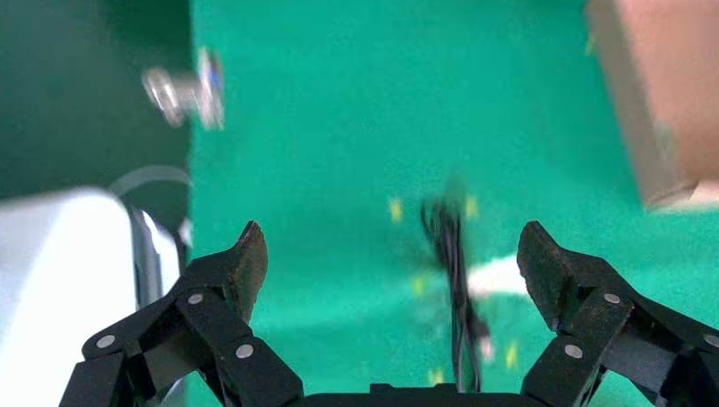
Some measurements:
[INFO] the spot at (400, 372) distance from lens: 296 mm
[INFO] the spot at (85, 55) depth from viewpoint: 384 mm
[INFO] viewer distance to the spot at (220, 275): 110 mm
